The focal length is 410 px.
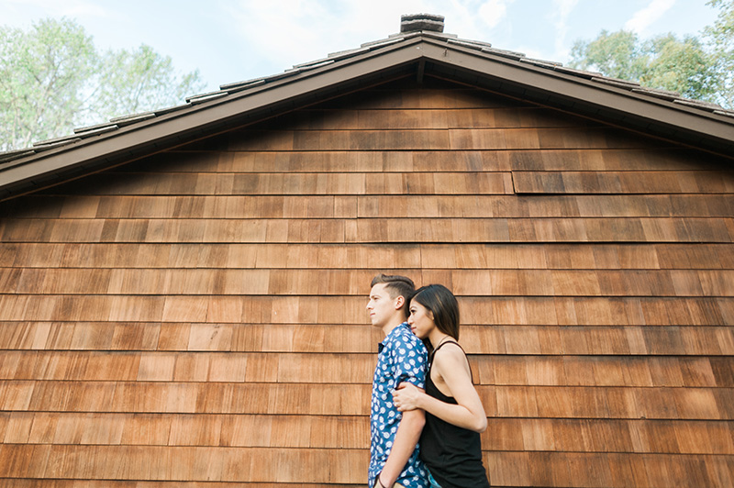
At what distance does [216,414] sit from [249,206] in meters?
1.49

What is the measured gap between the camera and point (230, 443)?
268cm

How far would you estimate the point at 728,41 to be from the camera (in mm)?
14688

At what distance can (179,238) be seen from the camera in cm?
312

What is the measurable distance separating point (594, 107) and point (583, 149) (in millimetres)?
315

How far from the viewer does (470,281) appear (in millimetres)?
2932

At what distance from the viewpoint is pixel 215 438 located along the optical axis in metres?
2.69

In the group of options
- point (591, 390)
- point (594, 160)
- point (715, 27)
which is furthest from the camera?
point (715, 27)

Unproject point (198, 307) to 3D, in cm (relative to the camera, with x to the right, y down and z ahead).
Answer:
(-121, 46, 296)

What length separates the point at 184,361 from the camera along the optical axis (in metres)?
2.85

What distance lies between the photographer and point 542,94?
10.5ft

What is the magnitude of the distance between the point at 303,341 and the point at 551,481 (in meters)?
1.80

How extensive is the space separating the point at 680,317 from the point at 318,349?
2485 millimetres

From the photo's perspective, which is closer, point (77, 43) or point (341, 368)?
point (341, 368)

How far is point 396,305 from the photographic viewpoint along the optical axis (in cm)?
198

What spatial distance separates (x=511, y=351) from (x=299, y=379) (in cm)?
144

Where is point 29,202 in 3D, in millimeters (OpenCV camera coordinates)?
(-2629, -325, 3219)

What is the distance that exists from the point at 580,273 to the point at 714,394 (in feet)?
3.56

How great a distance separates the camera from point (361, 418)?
2684 millimetres

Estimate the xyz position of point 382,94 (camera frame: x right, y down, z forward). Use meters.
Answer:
(0.13, -1.26, 3.46)

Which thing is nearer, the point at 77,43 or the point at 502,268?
the point at 502,268

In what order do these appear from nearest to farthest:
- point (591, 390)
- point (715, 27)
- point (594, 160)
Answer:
point (591, 390), point (594, 160), point (715, 27)

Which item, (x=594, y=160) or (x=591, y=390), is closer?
(x=591, y=390)
